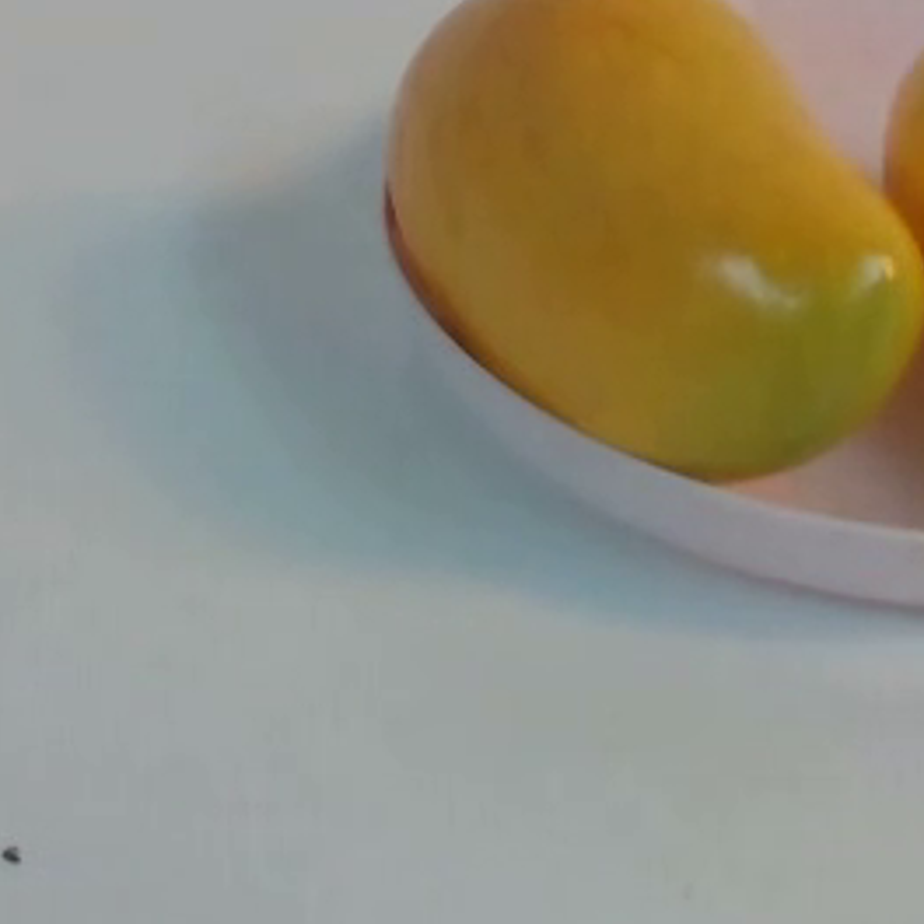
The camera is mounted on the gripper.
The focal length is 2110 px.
Hey, quick question: would the mango near (635, 229) be too wide for the gripper if the fingers open to 29 mm? (yes/no)

yes

Which horizontal direction should the mango near (635, 229) be moved so that it is in the centre of the image, not off to one side?

left

